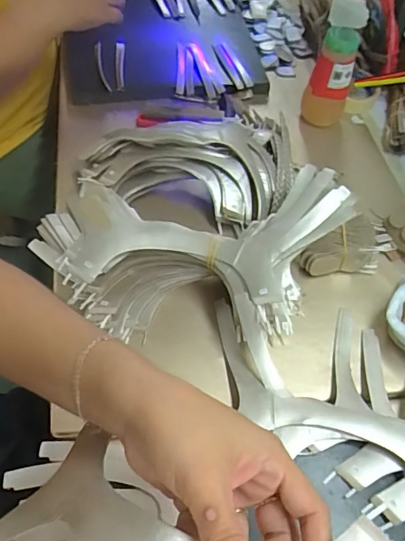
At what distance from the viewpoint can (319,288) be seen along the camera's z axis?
0.542m

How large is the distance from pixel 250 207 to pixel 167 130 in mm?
135

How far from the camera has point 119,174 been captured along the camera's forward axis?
577 millimetres

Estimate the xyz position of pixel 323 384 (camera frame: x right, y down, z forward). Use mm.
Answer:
(127, 119, 468)

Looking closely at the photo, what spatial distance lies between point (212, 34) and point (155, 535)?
833 millimetres

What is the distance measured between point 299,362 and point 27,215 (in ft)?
1.970

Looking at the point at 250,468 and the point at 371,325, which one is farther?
the point at 371,325

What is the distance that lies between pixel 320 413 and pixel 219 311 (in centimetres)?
15.8

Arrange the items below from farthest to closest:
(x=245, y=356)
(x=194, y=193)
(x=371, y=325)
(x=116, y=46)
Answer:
(x=116, y=46) → (x=194, y=193) → (x=371, y=325) → (x=245, y=356)

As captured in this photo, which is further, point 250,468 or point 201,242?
point 201,242

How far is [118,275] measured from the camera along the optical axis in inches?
19.26

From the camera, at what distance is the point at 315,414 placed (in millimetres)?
424

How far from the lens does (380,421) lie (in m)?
0.418

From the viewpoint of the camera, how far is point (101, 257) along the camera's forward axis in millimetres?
468

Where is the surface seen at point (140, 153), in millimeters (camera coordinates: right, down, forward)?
(-77, -145, 596)

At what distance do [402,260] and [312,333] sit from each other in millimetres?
169

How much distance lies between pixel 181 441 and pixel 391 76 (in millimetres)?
714

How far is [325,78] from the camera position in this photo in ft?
2.170

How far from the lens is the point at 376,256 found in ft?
1.823

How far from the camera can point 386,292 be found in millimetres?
550

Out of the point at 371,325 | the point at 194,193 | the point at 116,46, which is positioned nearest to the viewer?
the point at 371,325

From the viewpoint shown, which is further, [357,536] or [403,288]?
[403,288]

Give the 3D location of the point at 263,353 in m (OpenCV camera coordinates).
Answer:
(0.061, 0.083, 0.451)
